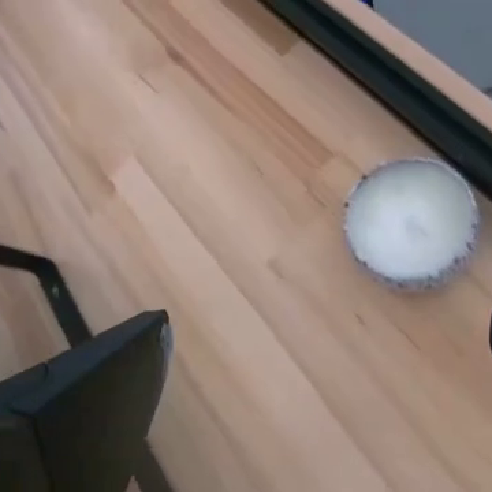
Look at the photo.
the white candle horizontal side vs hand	Right
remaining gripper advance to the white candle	4 inches
